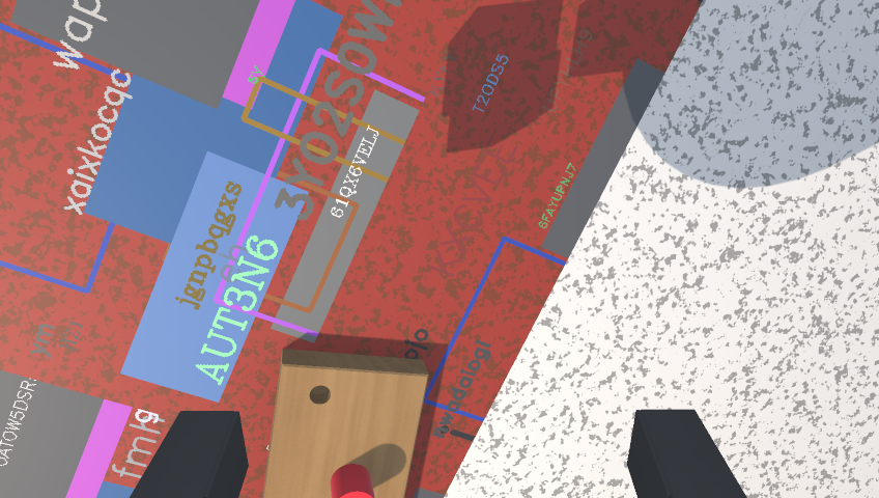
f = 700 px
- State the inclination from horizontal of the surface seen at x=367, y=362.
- About 90°.
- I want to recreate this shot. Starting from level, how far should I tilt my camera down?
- About 69°.
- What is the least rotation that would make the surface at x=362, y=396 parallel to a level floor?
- About 0°.
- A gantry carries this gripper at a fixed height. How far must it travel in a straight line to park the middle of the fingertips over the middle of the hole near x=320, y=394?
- About 4 centimetres.
